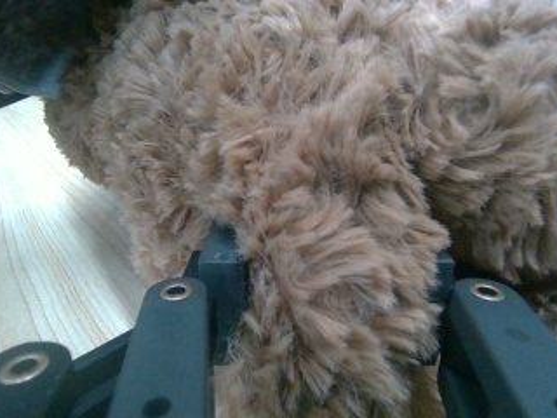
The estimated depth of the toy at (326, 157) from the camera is 2.9 in.
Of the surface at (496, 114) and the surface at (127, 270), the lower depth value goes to the surface at (496, 114).
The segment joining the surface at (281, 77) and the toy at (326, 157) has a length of 0.9 in.
